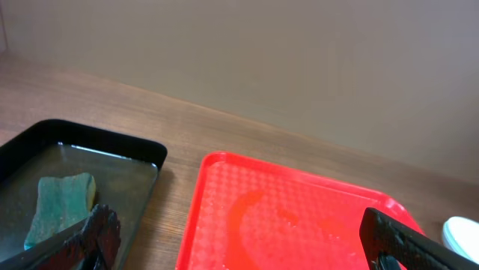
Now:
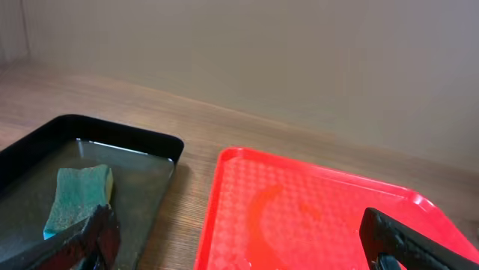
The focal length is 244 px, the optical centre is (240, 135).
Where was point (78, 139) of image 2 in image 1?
[60, 144]
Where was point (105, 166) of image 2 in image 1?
[87, 175]
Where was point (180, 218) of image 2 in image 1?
[162, 225]
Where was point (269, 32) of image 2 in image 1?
[256, 36]
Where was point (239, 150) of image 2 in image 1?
[223, 154]
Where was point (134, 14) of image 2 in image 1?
[119, 12]
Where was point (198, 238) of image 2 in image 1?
[179, 245]
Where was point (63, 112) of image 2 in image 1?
[44, 113]
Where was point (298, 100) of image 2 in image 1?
[282, 103]
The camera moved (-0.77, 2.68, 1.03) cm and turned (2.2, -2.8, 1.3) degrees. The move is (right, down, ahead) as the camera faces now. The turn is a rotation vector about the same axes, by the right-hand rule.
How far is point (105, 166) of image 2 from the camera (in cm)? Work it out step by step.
In image 1: (87, 175)
Lens distortion: small
Without the rotation = (87, 175) rotated by (-2.2, 2.8, -1.3) degrees = (103, 187)
Shift in y = 187 - 166 = 21 px
Pixels from centre = 187 - 135 = 52 px
Depth = (focal length * move down - pixels from centre * move ahead) / shift = (244 * 2.68 - 52 * 1.03) / 21 = (653.92 - 53.56) / 21 = 600.36 / 21 = 28.6 cm
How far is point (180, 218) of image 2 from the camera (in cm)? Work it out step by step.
In image 1: (162, 225)
Lens distortion: small
Without the rotation = (162, 225) rotated by (-2.2, 2.8, -1.3) degrees = (176, 236)
Shift in y = 236 - 218 = 18 px
Pixels from centre = 236 - 135 = 101 px
Depth = (focal length * move down - pixels from centre * move ahead) / shift = (244 * 2.68 - 101 * 1.03) / 18 = (653.92 - 104.03) / 18 = 549.89 / 18 = 30.5 cm
